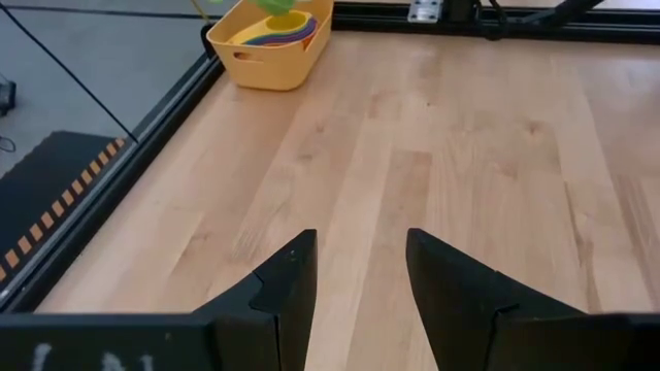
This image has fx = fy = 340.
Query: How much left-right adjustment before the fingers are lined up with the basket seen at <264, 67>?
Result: I'd say 10.7 centimetres to the left.
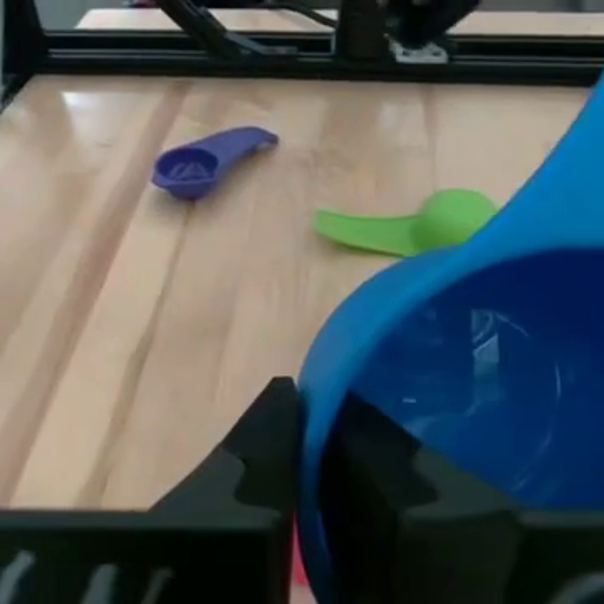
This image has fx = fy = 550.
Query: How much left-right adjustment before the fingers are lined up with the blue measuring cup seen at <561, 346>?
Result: I'd say 6.2 centimetres to the right.
